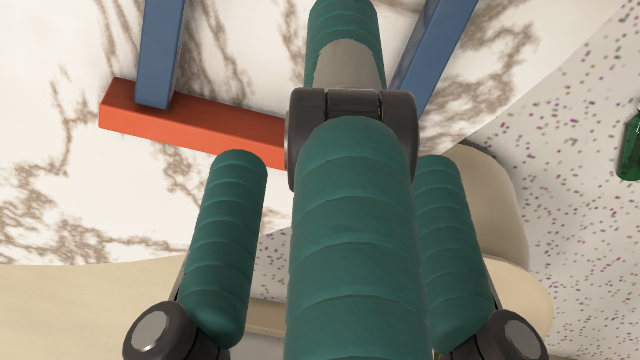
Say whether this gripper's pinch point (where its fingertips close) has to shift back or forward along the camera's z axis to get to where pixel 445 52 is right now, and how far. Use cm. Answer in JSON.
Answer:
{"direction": "forward", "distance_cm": 23.5}

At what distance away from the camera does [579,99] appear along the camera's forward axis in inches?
51.90

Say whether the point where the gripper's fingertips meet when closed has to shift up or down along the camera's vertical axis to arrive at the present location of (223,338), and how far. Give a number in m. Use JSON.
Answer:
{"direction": "down", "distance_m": 0.034}

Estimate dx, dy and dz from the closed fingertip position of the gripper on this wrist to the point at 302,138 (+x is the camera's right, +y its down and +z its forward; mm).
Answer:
(-6, -1, -58)

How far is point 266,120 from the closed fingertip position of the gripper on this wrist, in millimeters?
296

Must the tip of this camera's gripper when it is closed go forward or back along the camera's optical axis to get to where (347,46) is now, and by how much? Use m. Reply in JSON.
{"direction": "back", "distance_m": 0.034}

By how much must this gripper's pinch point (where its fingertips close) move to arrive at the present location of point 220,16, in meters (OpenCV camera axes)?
(-0.066, -0.098, 0.249)

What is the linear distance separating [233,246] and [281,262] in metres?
1.580

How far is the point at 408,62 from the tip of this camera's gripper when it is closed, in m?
0.259

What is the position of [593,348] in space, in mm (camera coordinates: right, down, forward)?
(872, 537, 1939)

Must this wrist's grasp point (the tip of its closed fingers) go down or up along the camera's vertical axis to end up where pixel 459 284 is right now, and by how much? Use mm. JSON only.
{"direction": "down", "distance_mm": 24}

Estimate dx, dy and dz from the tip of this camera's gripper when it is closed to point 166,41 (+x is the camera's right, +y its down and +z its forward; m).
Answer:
(-0.095, -0.078, 0.232)

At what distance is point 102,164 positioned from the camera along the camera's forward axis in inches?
18.16

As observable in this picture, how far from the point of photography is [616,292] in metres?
1.752

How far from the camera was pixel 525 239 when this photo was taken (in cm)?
129.2

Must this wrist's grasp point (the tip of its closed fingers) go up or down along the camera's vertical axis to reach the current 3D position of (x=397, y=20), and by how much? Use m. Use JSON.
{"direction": "up", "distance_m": 0.095}

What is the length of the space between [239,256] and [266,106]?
0.311 m

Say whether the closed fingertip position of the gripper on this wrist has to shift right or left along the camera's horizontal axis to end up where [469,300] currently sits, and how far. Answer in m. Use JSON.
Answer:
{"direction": "right", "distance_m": 0.024}

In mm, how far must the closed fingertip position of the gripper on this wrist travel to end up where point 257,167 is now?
21

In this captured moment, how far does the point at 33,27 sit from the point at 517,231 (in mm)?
1079
